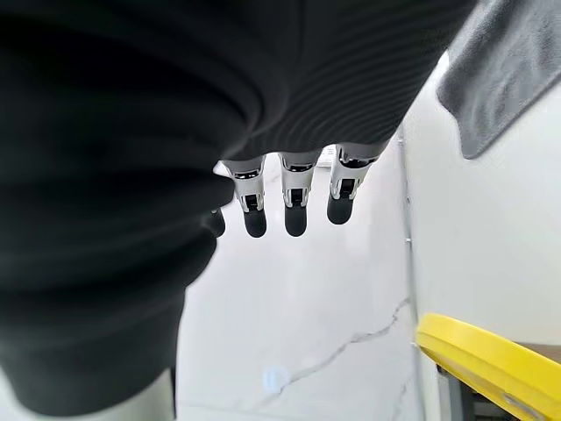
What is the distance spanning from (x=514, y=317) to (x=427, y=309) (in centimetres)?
23.6

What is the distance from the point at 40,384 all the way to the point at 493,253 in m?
0.397

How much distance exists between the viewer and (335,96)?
0.070m

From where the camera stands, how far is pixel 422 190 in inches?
22.29

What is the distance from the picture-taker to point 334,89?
0.068 meters

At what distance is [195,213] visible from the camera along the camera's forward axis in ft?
0.207

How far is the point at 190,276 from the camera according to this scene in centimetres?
6.7

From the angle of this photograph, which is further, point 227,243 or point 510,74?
point 227,243

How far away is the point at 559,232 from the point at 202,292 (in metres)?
0.596

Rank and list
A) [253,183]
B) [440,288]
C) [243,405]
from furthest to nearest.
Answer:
[243,405] > [440,288] > [253,183]

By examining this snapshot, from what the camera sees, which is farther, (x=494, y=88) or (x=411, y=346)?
(x=411, y=346)

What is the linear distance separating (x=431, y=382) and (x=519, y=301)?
0.258m

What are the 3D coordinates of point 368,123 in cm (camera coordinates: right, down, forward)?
(3.1, -3.1, 8.5)

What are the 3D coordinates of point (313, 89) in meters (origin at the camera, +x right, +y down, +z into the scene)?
(0.011, -0.032, 0.066)

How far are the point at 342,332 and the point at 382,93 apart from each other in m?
0.580

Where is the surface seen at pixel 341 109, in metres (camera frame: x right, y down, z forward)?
(0.020, -0.031, 0.076)

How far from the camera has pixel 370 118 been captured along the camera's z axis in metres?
0.083

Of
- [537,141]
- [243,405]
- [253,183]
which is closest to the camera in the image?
[253,183]

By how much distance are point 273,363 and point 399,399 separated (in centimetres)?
25.1

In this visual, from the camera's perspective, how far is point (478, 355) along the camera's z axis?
187 millimetres

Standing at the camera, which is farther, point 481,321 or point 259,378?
point 259,378

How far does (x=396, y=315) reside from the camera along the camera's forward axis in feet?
1.837

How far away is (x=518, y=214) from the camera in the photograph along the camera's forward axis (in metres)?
0.278
